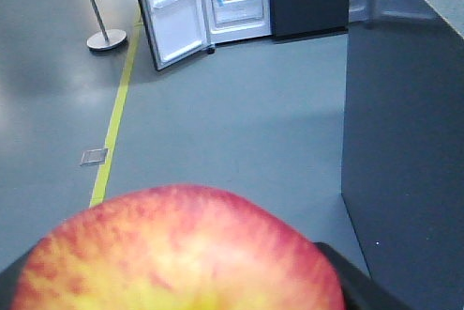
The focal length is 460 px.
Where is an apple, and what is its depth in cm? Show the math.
Location: (171, 290)
Edges: (16, 291), (340, 291)
Apparent span = 340 - 16 = 324 px
Real span ≈ 6.1 cm
Depth = focal length * real span / apparent span = 460 * 6.1 / 324 = 8.7 cm
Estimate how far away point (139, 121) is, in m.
2.292
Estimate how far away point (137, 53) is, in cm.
289.1
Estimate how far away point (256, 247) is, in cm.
8.6
